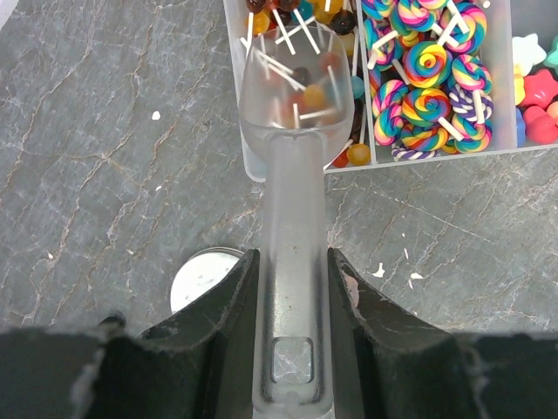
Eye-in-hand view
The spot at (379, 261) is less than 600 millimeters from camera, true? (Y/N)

Y

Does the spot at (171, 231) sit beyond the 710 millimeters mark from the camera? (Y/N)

N

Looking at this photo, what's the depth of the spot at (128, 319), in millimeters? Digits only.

322

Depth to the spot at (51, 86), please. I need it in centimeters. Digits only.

31.4

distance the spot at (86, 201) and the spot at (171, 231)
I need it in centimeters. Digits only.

7.9

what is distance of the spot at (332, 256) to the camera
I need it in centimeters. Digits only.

13.3

